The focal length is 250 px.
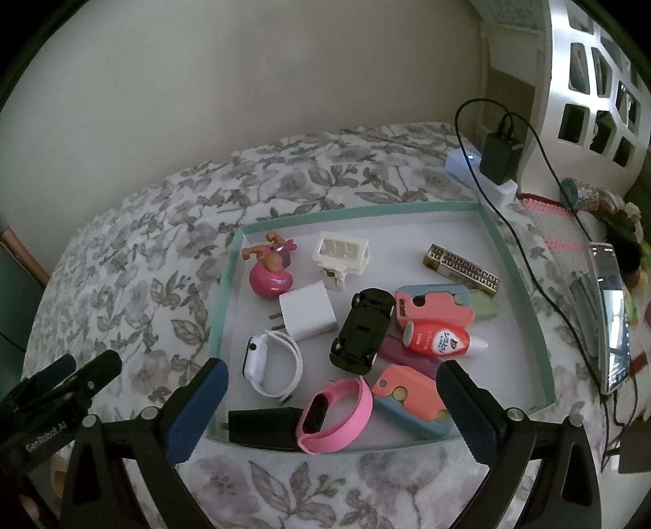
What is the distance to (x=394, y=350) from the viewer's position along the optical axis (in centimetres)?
19.7

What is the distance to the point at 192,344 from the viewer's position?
24.3 centimetres

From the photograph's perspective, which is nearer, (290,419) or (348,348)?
(290,419)

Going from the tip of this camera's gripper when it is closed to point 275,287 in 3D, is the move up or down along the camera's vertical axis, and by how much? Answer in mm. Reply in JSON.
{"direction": "up", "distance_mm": 36}

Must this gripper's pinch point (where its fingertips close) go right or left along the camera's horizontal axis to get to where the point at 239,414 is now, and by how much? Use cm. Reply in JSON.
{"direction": "left", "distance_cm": 7.0}

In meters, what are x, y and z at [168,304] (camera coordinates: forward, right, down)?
(0.280, -0.212, 0.023)

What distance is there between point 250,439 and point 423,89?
2.192 ft

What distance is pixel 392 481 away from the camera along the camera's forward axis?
0.486ft

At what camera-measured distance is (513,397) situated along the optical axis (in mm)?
161

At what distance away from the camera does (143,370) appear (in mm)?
232

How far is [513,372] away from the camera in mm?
172

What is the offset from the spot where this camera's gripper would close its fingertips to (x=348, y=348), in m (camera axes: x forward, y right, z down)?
(0.056, 0.013, 0.010)

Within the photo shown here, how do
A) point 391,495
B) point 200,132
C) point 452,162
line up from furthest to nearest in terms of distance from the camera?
point 200,132
point 452,162
point 391,495

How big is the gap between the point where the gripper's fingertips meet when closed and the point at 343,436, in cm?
5.8

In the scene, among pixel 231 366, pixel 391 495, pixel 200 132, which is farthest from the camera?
pixel 200 132

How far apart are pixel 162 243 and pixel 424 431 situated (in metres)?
0.433

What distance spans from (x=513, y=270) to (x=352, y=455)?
227 millimetres

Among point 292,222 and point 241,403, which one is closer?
point 241,403

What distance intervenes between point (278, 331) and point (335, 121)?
48.6cm

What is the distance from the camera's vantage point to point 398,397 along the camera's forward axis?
0.168 m

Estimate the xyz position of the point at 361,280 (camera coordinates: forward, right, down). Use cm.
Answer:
(25.0, 3.1, -0.6)

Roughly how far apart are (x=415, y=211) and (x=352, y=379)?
196 mm

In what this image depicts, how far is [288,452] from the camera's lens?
0.148m

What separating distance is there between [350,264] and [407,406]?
134 millimetres

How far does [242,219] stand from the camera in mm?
332

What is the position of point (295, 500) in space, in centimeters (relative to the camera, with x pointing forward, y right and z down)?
(14.8, -2.8, 17.5)

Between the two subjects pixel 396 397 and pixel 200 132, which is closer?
pixel 396 397
